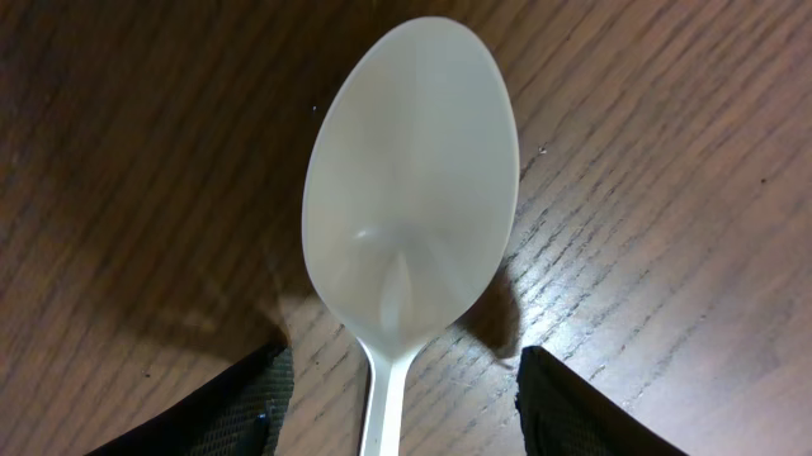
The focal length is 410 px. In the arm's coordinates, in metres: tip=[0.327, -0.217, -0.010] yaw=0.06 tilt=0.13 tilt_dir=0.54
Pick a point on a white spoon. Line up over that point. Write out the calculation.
White spoon: at (412, 184)
Going straight down, the gripper lands at: (401, 377)
Gap right in the picture: about 0.002 m
Gap up in the picture: about 0.047 m
Picture right, in the arm's axes = (cos(yaw), sin(yaw)) = (cos(0.06), sin(0.06)) = (0.998, 0.060)
Picture up, in the arm's axes = (-sin(yaw), cos(yaw)) = (-0.060, 0.998)
Move = gap right * picture right + gap up * picture up = 0.002 * (0.998, 0.060) + 0.047 * (-0.060, 0.998) = (-0.001, 0.047) m
Target = tip + move = (0.327, -0.217) + (-0.001, 0.047) = (0.326, -0.170) m
Distance to move = sqrt((-0.001)^2 + 0.047^2) = 0.047 m
Lined up to begin with (within 0.02 m)? 0.047 >= 0.02, so no
